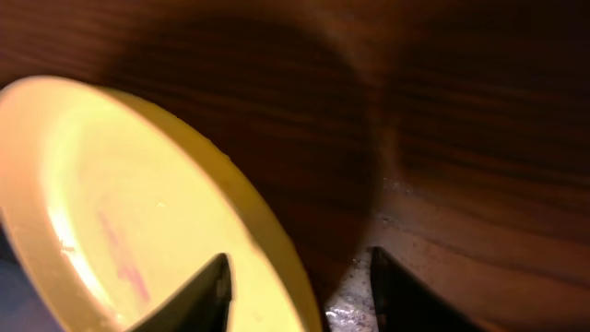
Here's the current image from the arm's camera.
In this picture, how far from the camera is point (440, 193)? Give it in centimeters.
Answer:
11.6 centimeters.
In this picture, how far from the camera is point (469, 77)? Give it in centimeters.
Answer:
10.5 centimeters.
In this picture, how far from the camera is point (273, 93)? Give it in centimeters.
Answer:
12.8 centimeters.
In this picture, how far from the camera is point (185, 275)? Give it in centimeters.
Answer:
15.9 centimeters.
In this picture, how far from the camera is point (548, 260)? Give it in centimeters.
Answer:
10.9 centimeters.
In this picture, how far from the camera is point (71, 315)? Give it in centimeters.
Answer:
18.2 centimeters.
